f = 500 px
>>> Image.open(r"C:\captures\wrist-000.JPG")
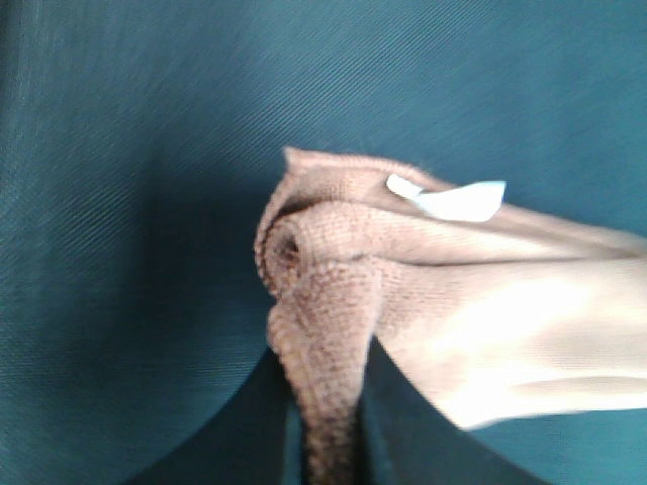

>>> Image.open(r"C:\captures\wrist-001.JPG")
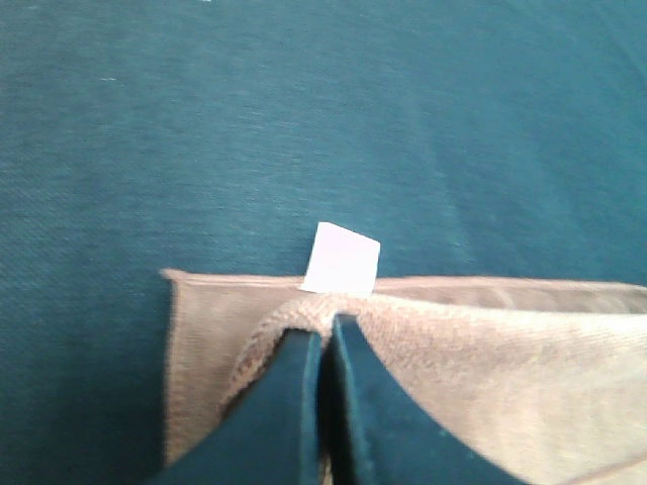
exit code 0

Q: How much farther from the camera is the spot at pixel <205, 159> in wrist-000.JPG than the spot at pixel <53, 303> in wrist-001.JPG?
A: 5.3 cm
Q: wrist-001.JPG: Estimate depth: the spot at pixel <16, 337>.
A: 15.2 cm
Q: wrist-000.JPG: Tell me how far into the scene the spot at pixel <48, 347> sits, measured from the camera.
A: 18.7 cm
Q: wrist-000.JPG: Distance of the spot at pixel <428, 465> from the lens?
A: 6.3 cm
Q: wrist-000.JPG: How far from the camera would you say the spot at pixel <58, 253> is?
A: 19.2 cm
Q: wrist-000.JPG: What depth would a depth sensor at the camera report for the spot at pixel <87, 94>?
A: 20.3 cm
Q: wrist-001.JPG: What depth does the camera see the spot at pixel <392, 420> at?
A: 7.4 cm
